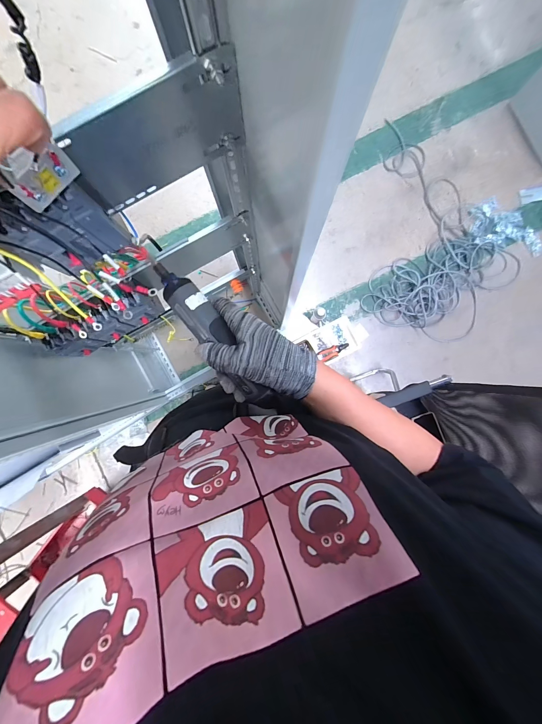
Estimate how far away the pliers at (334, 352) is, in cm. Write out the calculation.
Edges: (317, 358), (348, 346)
Real size across the line of sight ≈ 15.9 cm
Apparent size = sqrt((348 - 317)^2 + (358 - 346)^2) = 33 px
Focal length ≈ 270 px
Depth = focal length * real size / apparent size = 270 * 15.9 / 33 = 130.1 cm
